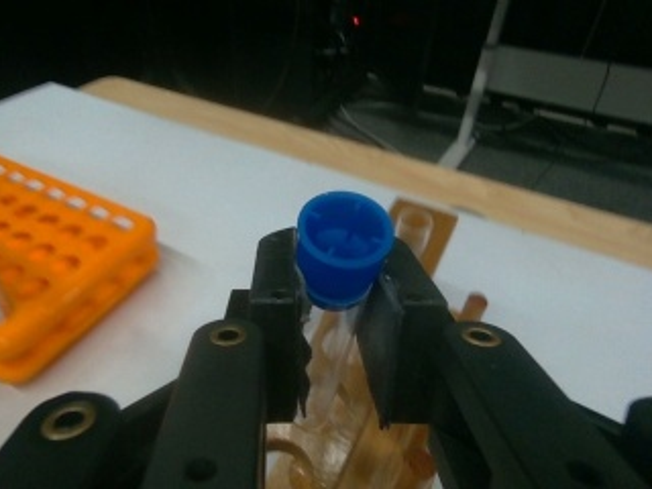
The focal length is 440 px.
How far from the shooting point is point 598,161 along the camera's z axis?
5.721ft

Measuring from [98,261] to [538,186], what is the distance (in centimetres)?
161.7

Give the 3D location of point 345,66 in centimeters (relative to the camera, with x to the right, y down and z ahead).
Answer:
(7.9, -76.5, 191.2)

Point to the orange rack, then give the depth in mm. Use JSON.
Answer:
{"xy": [37, 253], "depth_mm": 262}

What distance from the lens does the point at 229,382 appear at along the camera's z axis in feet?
0.194

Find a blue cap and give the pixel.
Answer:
[345, 245]

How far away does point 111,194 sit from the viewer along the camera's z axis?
38.2cm

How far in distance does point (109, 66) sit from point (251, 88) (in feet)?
1.587

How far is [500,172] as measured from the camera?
1.652m

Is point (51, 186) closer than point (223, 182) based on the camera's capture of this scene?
Yes

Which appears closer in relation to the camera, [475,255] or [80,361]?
[80,361]

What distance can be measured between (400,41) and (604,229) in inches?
58.99

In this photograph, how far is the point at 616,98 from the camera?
144.5 centimetres

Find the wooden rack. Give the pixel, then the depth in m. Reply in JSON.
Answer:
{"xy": [424, 219], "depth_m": 0.202}

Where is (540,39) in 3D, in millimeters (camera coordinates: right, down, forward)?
(764, -734, 1654)

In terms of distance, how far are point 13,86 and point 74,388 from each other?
1.214m

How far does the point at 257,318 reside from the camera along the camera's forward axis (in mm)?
75

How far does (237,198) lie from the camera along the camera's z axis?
39.0 centimetres

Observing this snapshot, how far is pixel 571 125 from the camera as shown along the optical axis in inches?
76.81

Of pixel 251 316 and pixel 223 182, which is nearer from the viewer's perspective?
pixel 251 316
